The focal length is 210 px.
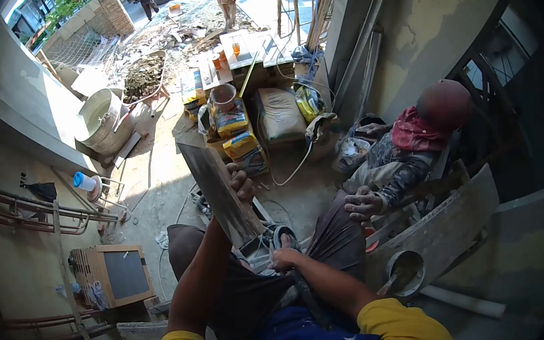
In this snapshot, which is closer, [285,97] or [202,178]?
[202,178]

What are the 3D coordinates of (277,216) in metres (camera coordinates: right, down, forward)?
(0.055, 0.443, 1.923)

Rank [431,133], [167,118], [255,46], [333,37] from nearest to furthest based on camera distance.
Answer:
[431,133], [333,37], [255,46], [167,118]

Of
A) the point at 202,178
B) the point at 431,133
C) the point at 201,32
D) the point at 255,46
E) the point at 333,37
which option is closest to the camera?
the point at 202,178

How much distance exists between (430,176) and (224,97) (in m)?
2.543

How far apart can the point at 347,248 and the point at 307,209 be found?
4.689ft

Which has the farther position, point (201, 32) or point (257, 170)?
point (201, 32)

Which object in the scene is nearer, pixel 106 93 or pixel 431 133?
pixel 431 133

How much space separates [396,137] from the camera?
87.6 centimetres

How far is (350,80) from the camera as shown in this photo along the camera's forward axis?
168.6 centimetres

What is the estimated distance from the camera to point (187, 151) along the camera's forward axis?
328mm

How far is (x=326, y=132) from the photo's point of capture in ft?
5.655

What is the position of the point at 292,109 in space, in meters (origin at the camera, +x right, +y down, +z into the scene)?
(0.189, -0.563, 1.842)

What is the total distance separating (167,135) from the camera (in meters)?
2.259

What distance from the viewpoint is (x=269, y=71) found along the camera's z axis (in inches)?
71.74

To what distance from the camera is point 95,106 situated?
2018 mm

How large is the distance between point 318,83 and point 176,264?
7.016ft

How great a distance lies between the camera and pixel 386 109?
1533mm

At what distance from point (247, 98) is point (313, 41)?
3.606ft

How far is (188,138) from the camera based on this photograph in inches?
86.97

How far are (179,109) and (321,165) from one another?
1.871 meters

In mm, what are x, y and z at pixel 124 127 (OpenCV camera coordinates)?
(-1895, -570, 2114)

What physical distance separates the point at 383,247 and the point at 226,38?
205.1 centimetres
